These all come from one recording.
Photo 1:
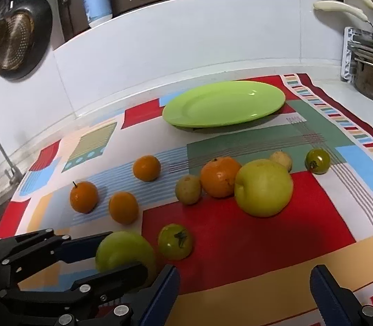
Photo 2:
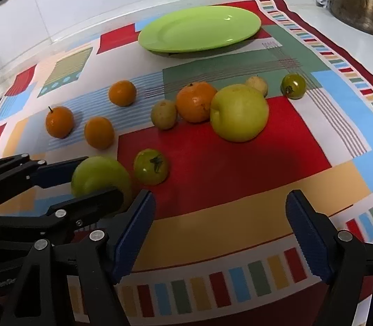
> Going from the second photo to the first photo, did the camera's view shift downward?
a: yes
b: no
b
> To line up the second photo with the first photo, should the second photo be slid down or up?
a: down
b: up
a
